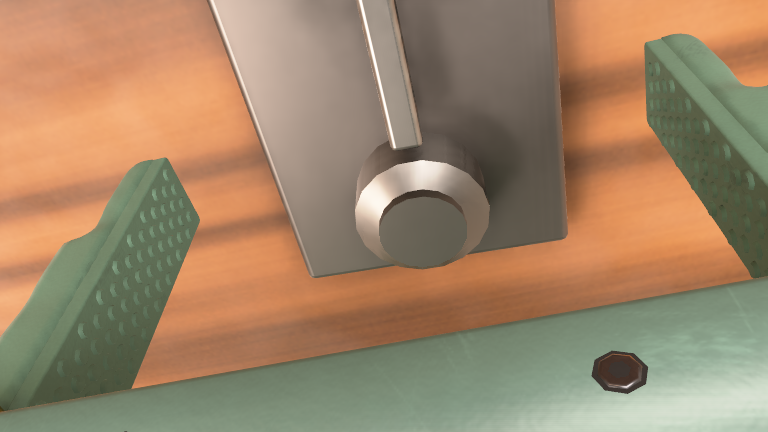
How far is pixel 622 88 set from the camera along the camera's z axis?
0.703 ft

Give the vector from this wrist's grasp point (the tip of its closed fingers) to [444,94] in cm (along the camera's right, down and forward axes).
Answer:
(1.5, -2.0, 5.1)

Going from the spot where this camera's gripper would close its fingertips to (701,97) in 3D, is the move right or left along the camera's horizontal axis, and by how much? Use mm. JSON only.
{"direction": "right", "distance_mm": 52}

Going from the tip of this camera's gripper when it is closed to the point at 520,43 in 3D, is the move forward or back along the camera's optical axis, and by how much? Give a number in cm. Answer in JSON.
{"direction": "forward", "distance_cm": 4.1}

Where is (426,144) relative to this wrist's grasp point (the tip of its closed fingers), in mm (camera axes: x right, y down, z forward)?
(9, -5, 53)

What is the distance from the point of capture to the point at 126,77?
21.4cm

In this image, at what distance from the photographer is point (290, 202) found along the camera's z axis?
228 mm

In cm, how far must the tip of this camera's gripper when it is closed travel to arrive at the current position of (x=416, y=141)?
4.3

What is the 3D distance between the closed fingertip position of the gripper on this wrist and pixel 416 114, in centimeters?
4.0

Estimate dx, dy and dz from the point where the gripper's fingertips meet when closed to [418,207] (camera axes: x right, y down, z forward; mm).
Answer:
(7, 16, 45)

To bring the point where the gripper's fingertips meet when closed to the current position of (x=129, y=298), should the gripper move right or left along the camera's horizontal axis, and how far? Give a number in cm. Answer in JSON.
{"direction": "left", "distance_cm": 5.4}

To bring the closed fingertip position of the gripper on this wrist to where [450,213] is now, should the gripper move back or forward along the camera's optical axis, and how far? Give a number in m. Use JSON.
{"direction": "forward", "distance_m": 0.047}

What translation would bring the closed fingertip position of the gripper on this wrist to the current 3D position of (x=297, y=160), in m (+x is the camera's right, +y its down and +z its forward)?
(-0.033, -0.001, 0.066)

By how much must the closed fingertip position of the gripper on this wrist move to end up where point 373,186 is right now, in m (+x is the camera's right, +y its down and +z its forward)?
(-0.007, 0.009, 0.050)

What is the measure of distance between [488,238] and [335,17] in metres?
0.10

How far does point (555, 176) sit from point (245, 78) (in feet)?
0.35

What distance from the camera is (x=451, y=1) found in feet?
0.61

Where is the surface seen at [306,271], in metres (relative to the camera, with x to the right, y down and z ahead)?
(-0.032, 0.023, 0.263)

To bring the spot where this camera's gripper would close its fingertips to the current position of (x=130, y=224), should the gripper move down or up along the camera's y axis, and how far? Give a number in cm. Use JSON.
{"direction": "down", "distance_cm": 2.0}

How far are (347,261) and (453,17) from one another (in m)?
0.10
